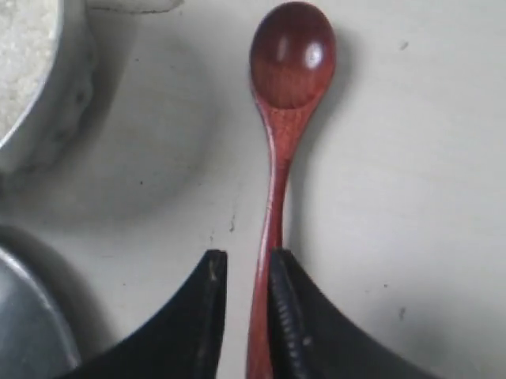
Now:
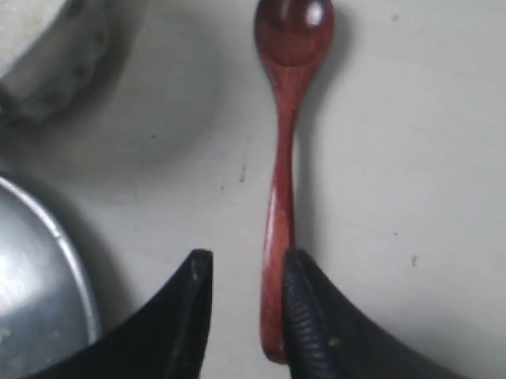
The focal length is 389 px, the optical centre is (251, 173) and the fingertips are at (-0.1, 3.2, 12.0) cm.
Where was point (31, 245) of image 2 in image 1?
[16, 304]
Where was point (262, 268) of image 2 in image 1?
[248, 331]
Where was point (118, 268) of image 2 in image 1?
[106, 321]
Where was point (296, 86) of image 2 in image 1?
[291, 131]
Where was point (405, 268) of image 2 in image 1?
[394, 320]
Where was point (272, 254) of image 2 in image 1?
[260, 314]
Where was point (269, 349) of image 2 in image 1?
out of view
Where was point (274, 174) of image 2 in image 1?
[265, 224]
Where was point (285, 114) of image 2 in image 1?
[278, 164]
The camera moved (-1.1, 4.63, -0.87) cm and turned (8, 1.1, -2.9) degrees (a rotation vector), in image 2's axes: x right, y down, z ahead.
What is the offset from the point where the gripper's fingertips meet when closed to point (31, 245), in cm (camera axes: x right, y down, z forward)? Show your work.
Same point in image 1: (16, 304)
Lens distortion: small
With the camera's turn undone = (16, 304) rotated by (-8, -1.1, 2.9) degrees = (-17, 356)
Parallax in y = 356 − 245 = 111 px
Pixels from centre = 356 − 173 = 183 px
Depth = (focal length × move down − pixels from centre × move ahead) ÷ parallax = (389 × 4.63 − 183 × (-0.87)) ÷ 111 = (1801.07 − (-159.21)) ÷ 111 = 1960.28 ÷ 111 = 17.7 cm
Right of the camera = (x − centre x) × depth ÷ focal length = (31 − 251) × 17.7 ÷ 389 = -10.0 cm
Down from the camera = (y − centre y) × depth ÷ focal length = (245 − 173) × 17.7 ÷ 389 = 3.3 cm
From the fingertips = (right, down, depth) − fingertips = (-10.0, 3.3, 17.7) − (-0.1, 3.2, 12.0) = (-9.9, 0.1, 5.7) cm
Would the fingertips close on that exact spot? no
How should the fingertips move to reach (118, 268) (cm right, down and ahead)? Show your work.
Same point in image 1: (106, 321)
Lens distortion: small
With the camera's turn undone = (106, 321) rotated by (-8, -1.1, 2.9) degrees = (78, 380)
Parallax in y = 380 − 268 = 112 px
Pixels from centre = 380 − 173 = 207 px
Depth = (focal length × move down − pixels from centre × move ahead) ÷ parallax = (389 × 4.63 − 207 × (-0.87)) ÷ 112 = (1801.07 − (-180.09)) ÷ 112 = 1981.16 ÷ 112 = 17.7 cm
Right of the camera = (x − centre x) × depth ÷ focal length = (118 − 251) × 17.7 ÷ 389 = -6.1 cm
Down from the camera = (y − centre y) × depth ÷ focal length = (268 − 173) × 17.7 ÷ 389 = 4.3 cm
From the fingertips = (right, down, depth) − fingertips = (-6.1, 4.3, 17.7) − (-0.1, 3.2, 12.0) = (-6.0, 1.1, 5.7) cm
Would the fingertips close on that exact spot? no
